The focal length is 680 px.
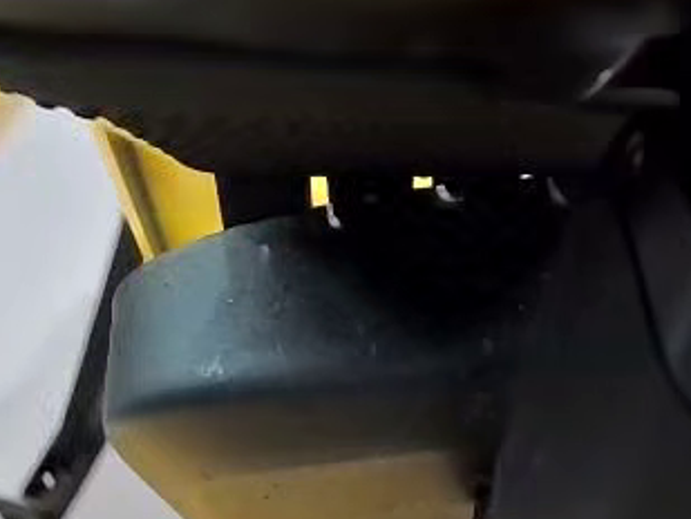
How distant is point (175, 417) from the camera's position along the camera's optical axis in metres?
0.091

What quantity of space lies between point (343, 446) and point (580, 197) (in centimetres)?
4.3

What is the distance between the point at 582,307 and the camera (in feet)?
0.197

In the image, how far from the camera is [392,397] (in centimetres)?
8.0

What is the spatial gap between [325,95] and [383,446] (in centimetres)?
4.5

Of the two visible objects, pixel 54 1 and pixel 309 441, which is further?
pixel 309 441

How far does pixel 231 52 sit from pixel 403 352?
40 millimetres

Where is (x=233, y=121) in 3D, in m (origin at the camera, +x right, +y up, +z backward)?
(-0.011, 0.013, -0.070)

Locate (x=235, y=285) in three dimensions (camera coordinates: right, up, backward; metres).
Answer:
(-0.014, -0.004, -0.094)

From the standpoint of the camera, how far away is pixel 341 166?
0.269ft

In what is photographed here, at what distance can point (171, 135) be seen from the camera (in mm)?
77

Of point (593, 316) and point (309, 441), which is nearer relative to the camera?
point (593, 316)

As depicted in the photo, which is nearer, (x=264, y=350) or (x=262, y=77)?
(x=262, y=77)

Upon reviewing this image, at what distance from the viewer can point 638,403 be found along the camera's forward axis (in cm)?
5.3

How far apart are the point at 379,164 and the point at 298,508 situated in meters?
0.051

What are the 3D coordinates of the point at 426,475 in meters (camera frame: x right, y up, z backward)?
(0.011, -0.028, -0.086)

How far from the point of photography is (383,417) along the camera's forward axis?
0.268ft

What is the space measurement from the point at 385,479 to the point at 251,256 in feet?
0.116

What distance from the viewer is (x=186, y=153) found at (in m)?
0.083

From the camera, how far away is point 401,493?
0.090 metres
